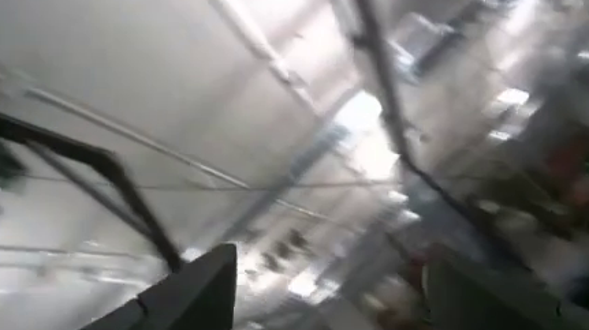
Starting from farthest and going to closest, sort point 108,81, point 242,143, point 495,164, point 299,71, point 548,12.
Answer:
1. point 495,164
2. point 548,12
3. point 242,143
4. point 299,71
5. point 108,81

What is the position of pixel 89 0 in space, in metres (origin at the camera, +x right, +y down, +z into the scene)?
(-0.926, -0.742, 2.030)

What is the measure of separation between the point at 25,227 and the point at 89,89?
46.40 inches

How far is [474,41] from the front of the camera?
143.32 inches

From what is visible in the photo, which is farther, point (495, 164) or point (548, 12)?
point (495, 164)

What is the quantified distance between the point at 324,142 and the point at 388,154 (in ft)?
2.92

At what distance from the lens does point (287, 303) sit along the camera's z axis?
5.09m

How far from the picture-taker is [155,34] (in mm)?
2327

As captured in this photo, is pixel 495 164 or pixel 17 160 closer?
pixel 17 160

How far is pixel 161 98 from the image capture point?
2.65m

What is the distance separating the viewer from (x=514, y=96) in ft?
14.42

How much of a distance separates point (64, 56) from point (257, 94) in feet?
4.07

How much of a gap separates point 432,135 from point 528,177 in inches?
36.80

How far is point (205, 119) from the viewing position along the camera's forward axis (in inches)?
116.80

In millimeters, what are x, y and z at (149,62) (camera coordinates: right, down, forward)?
(-784, -556, 2430)

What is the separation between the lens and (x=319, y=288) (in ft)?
16.48

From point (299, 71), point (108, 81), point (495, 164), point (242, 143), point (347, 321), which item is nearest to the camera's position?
point (108, 81)

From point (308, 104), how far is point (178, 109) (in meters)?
1.02

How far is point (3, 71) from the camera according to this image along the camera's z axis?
204.9 cm

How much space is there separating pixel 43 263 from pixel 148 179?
1.04m

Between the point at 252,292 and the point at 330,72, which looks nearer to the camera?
the point at 330,72

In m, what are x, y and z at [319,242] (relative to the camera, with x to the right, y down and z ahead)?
(0.272, 0.863, 4.956)

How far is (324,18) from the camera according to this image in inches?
111.70
